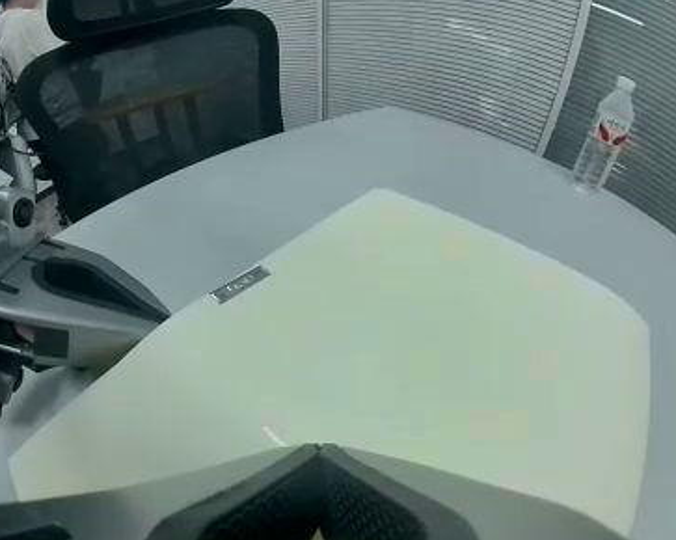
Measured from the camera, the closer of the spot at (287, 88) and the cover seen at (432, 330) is the cover seen at (432, 330).
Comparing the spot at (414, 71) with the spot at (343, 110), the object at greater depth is the spot at (343, 110).
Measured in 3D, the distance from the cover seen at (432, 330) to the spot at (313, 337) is sixty-seven millimetres.
